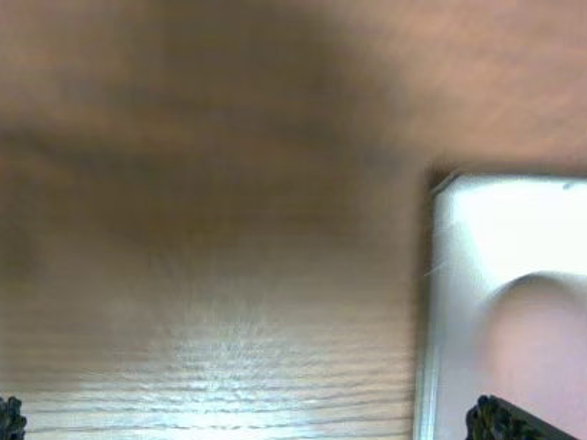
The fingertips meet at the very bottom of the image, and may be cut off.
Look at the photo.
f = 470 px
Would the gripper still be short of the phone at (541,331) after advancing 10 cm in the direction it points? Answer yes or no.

No

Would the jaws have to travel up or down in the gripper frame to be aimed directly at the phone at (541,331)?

Down

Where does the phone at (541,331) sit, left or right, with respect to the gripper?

Right

